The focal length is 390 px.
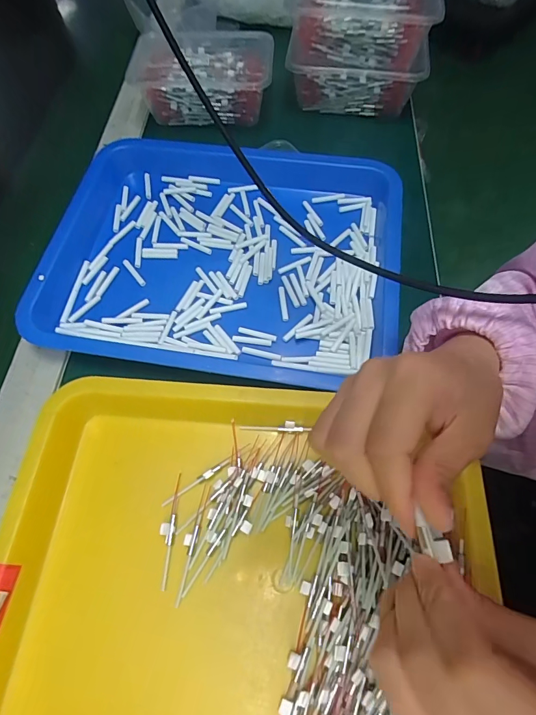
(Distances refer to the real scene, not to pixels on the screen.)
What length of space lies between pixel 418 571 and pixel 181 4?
78.5 cm

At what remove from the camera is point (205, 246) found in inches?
15.99

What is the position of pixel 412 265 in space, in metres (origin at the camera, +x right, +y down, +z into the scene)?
(0.213, -0.137, 0.578)

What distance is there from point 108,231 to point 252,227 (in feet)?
0.505

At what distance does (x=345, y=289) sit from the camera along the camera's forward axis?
37.6cm

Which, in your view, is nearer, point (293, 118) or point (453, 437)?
point (453, 437)

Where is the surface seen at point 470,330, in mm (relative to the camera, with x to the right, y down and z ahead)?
(129, -18, 252)

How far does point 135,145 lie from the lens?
441mm

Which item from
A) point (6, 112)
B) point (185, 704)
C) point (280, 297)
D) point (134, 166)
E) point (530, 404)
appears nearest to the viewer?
point (530, 404)

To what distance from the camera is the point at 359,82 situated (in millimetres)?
468

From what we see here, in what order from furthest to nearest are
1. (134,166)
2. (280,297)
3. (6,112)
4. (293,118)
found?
(6,112), (293,118), (134,166), (280,297)

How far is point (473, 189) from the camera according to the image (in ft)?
4.560

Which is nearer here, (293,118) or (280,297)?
(280,297)

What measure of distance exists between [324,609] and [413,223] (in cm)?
46.8

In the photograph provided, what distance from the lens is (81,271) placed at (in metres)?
0.397

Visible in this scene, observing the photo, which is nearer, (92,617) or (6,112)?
(92,617)

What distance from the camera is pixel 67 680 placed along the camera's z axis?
10.02 inches

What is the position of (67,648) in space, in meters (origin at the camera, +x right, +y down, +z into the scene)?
(-0.131, 0.189, 0.262)

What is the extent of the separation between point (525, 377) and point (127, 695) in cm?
31.8

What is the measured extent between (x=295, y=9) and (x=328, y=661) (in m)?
0.593

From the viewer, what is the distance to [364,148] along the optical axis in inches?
20.35

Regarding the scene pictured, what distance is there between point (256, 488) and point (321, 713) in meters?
0.137

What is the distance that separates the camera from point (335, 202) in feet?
1.416
